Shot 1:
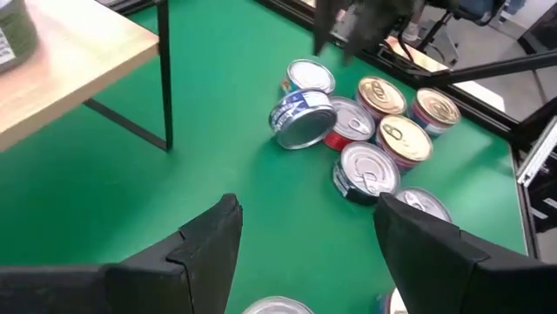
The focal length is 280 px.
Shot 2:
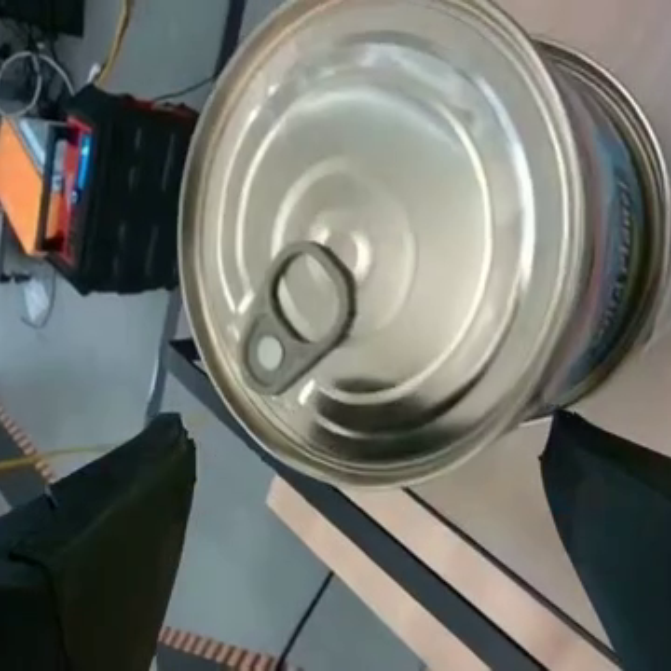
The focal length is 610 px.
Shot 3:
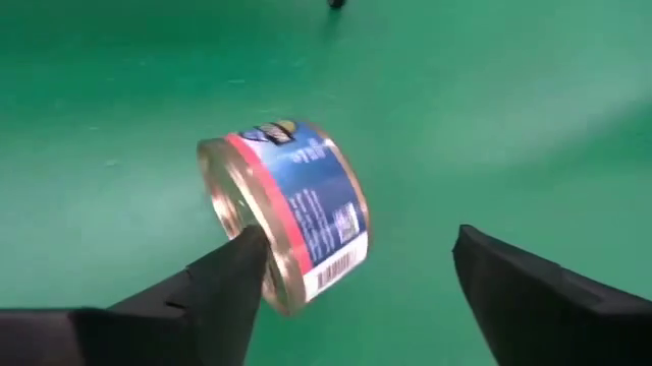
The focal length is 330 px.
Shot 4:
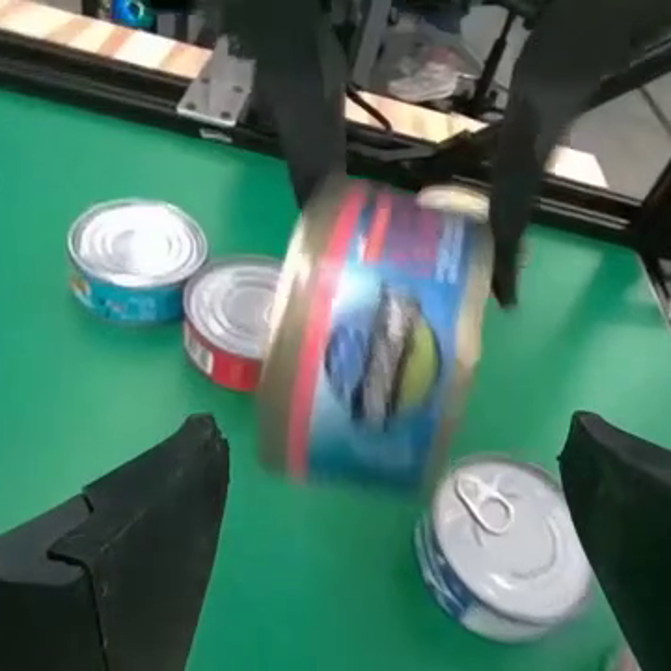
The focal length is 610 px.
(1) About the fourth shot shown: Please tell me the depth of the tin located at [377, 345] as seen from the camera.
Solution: Approximately 13.8 cm.
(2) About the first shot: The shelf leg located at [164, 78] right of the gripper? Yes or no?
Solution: No.
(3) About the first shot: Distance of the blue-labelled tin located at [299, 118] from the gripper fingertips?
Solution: Approximately 23.9 cm.
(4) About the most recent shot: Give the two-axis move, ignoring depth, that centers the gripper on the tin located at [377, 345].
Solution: Left by 0.1 cm / up by 0.7 cm.
